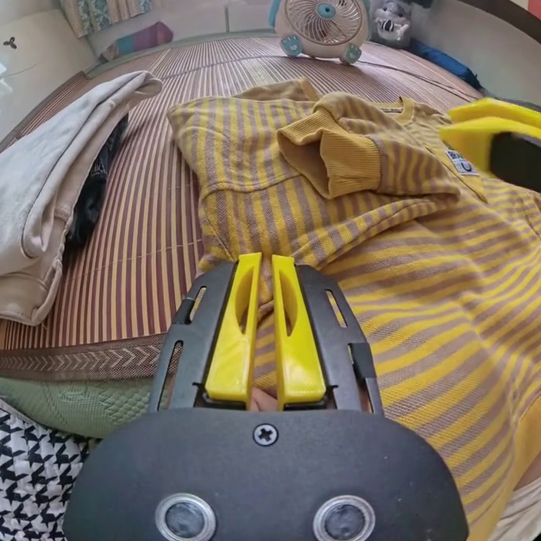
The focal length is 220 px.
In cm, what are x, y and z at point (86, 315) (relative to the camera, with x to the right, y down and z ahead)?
(-18.6, 4.5, 16.9)

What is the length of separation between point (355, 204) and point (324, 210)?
1.21 inches

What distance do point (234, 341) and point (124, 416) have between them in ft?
0.607

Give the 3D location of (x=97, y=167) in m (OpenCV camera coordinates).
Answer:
(-0.223, -0.133, 0.206)

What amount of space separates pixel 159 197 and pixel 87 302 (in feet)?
0.456

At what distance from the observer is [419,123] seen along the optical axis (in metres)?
0.302

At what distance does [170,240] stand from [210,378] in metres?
0.166

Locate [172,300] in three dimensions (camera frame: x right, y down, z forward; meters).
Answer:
(-0.085, 0.026, 0.175)

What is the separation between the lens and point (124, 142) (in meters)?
0.279

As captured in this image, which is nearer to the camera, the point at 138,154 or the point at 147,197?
the point at 147,197

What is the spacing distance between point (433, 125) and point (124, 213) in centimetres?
55.9

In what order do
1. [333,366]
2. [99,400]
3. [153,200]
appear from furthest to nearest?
[153,200] > [99,400] > [333,366]

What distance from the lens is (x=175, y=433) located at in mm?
44

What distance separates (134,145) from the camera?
0.882ft

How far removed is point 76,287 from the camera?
18.2 centimetres

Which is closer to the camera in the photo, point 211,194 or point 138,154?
point 211,194

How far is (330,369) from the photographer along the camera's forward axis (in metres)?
0.069

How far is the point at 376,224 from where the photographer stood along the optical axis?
0.173 m

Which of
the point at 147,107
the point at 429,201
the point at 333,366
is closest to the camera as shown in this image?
the point at 333,366

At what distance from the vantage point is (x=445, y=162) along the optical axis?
25.5 centimetres

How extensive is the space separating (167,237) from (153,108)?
0.342 meters

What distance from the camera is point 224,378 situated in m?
0.066

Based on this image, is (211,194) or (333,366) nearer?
(333,366)
